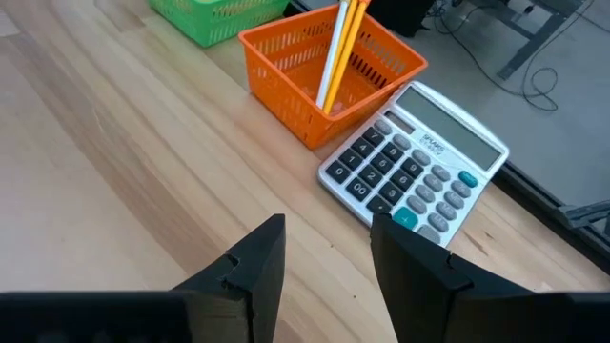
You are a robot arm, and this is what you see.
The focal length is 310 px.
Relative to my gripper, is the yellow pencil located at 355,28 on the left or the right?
Right
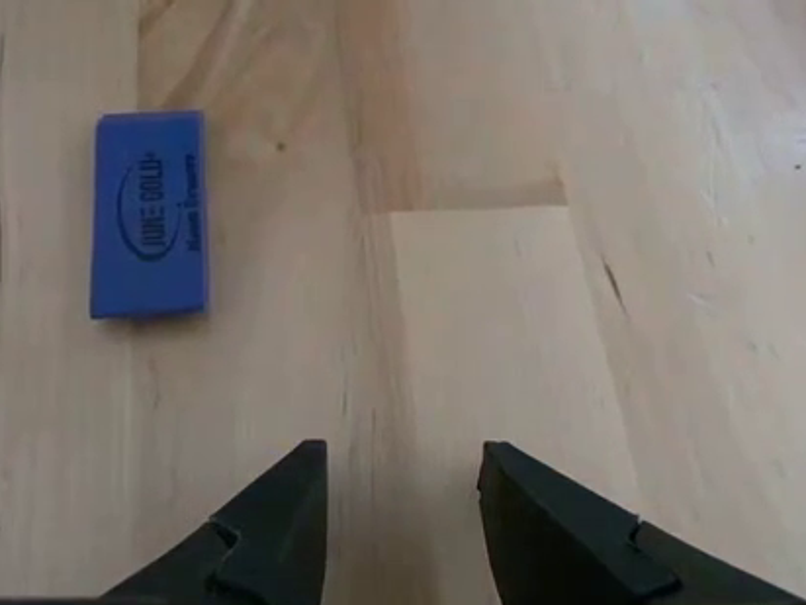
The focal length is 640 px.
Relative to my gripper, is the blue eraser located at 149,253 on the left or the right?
Left
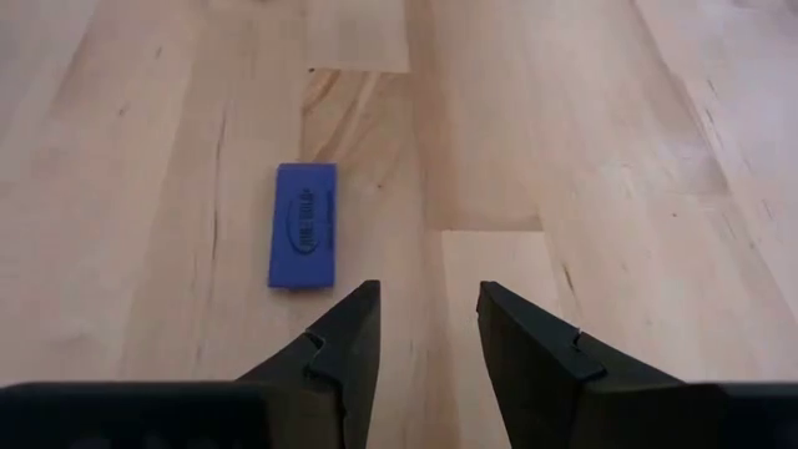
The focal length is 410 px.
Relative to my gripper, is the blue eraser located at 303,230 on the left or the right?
Left
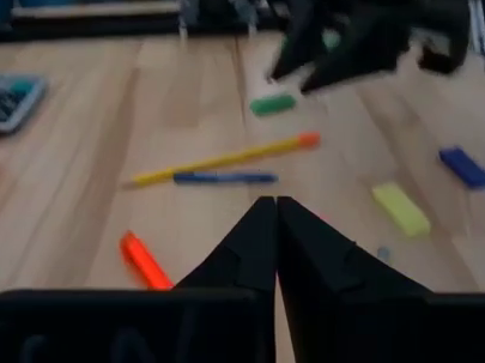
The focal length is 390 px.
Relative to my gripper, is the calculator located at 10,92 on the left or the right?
Left
